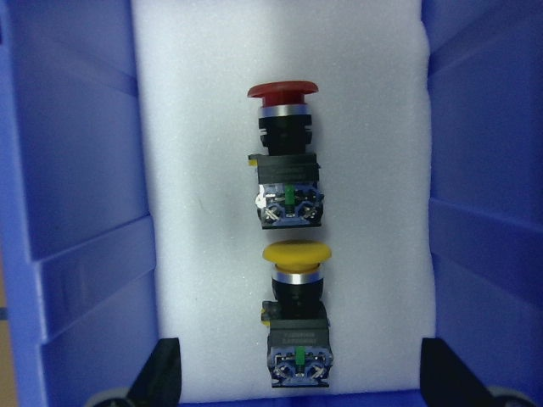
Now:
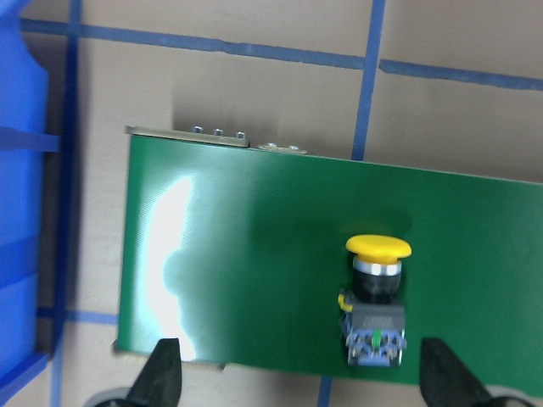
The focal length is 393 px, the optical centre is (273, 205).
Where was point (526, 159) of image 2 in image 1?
out of view
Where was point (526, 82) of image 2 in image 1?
out of view
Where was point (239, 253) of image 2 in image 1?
out of view
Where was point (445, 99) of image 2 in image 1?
out of view
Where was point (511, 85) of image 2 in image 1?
out of view
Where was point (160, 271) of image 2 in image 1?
out of view
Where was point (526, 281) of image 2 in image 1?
out of view
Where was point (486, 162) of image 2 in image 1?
out of view
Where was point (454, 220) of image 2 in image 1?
out of view
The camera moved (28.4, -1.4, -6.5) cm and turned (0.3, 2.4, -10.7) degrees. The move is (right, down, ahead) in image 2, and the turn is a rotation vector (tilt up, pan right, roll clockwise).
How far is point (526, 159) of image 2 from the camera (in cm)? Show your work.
Match in image 1: out of view, so can't triangulate
Depth by eye ≈ 32.6 cm
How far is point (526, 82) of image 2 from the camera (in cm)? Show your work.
Match in image 1: out of view, so can't triangulate
Depth by eye ≈ 31.9 cm
